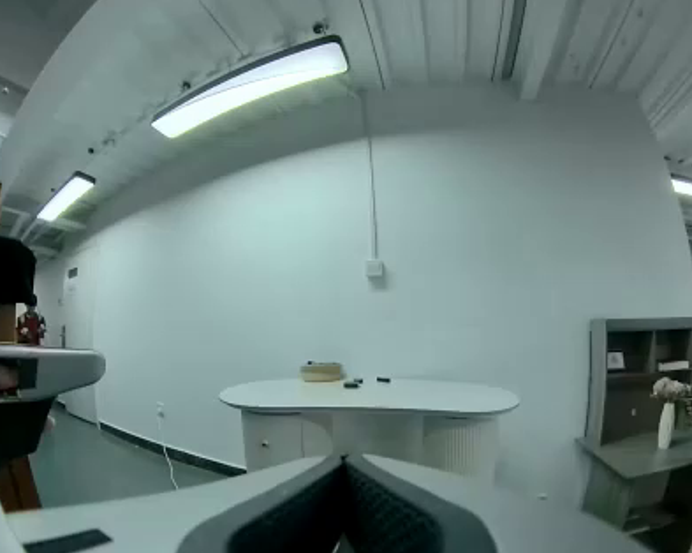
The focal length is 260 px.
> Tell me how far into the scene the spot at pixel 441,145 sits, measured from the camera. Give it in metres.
1.512 metres
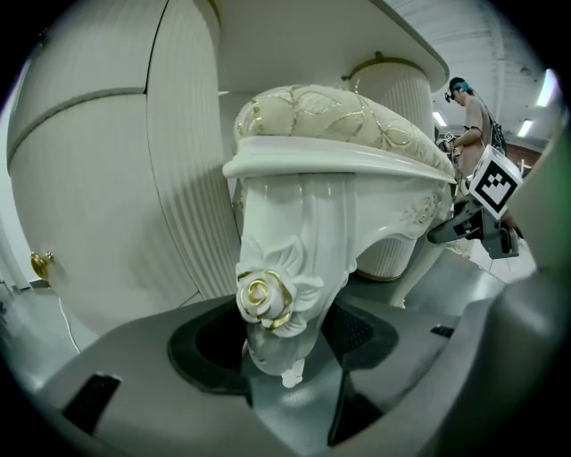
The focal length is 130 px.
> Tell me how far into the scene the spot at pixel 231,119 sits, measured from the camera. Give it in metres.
0.450 metres
